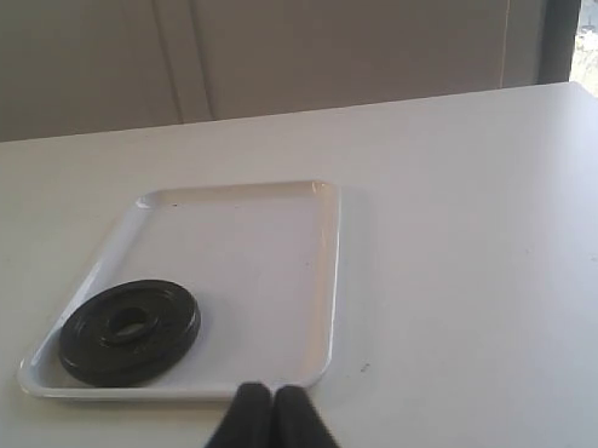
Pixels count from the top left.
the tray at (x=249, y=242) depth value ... 48.3 cm.
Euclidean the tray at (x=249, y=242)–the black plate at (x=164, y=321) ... 11.5 cm.
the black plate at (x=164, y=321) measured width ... 9.4 cm.
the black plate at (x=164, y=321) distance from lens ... 39.9 cm.
